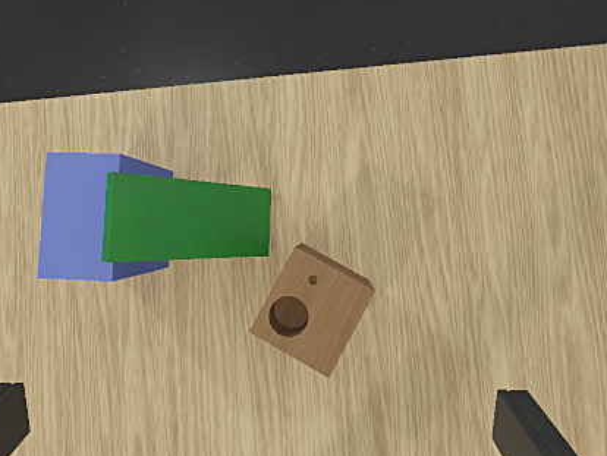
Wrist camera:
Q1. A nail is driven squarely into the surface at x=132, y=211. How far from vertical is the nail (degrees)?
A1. 49 degrees

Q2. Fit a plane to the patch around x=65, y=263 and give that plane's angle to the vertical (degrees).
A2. 90 degrees

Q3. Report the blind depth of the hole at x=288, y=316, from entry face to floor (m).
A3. 0.03m

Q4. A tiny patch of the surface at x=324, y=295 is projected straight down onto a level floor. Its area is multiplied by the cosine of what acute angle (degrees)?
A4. 0 degrees

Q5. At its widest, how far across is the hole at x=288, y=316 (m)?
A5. 0.03m

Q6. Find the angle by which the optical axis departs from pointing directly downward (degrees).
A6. 4 degrees

